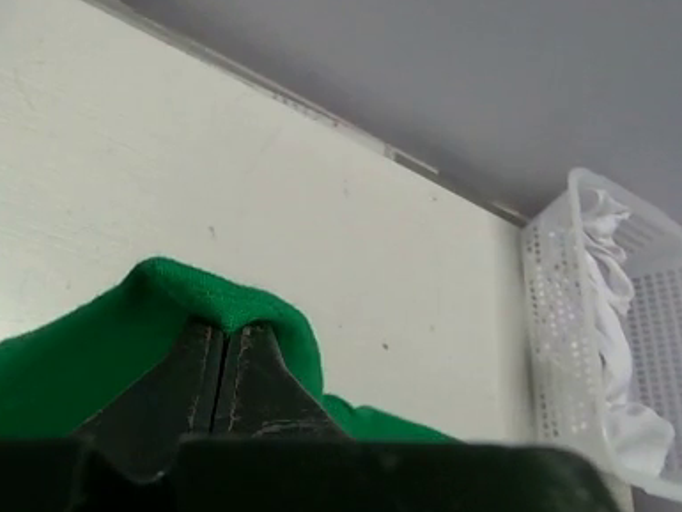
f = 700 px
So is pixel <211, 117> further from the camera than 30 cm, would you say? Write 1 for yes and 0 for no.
1
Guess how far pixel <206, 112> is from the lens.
63.4 cm
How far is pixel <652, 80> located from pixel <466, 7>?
21.1 cm
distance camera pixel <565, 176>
85.4 cm
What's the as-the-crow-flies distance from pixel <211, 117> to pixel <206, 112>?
0.7 cm
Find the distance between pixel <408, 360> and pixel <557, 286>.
21.5 cm
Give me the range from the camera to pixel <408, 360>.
69.4 cm
